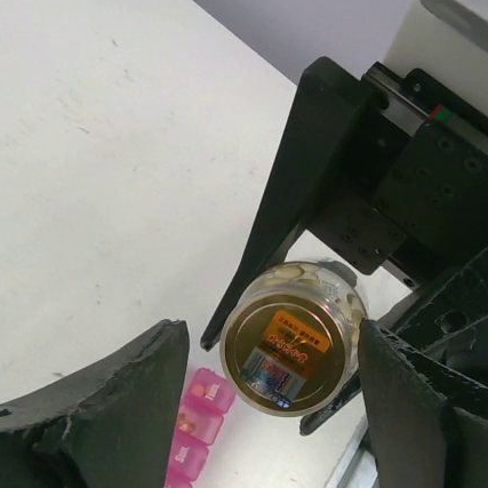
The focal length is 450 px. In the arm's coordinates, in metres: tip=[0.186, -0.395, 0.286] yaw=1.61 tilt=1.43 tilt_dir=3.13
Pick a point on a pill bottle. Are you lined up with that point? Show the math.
Pill bottle: pixel (288, 343)
Where the gripper would land, going straight down: (270, 328)
Error right in the image ≈ 0.001 m
Error up in the image ≈ -0.011 m
Image right, in the arm's axes = (cos(yaw), sin(yaw)) = (cos(1.61), sin(1.61)) = (-0.039, 0.999)
Image up, in the arm's axes = (-sin(yaw), cos(yaw)) = (-0.999, -0.039)
Move = error right * image right + error up * image up = 0.001 * (-0.039, 0.999) + (-0.011) * (-0.999, -0.039) = (0.011, 0.001) m
New position = tip + move = (0.186, -0.395) + (0.011, 0.001) = (0.197, -0.394) m
Distance to move = sqrt(0.011^2 + 0.001^2) = 0.011 m
Lined up (within 0.02 m)? 0.011 < 0.02, so yes
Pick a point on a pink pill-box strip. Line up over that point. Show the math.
Pink pill-box strip: pixel (207, 401)
Where the gripper would land, going straight down: (270, 328)
Error right in the image ≈ 0.035 m, after correcting for the viewing angle (in raw pixels, the point is left of the landing spot)
Error up in the image ≈ 0.040 m, after correcting for the viewing angle (in raw pixels, the point is below the landing spot)
Image right, in the arm's axes = (cos(yaw), sin(yaw)) = (cos(1.61), sin(1.61)) = (-0.039, 0.999)
Image up, in the arm's axes = (-sin(yaw), cos(yaw)) = (-0.999, -0.039)
Move = error right * image right + error up * image up = 0.035 * (-0.039, 0.999) + 0.040 * (-0.999, -0.039) = (-0.041, 0.033) m
New position = tip + move = (0.186, -0.395) + (-0.041, 0.033) = (0.145, -0.362) m
Distance to move = sqrt((-0.041)^2 + 0.033^2) = 0.053 m
Lined up already (within 0.02 m)? 0.053 >= 0.02, so no
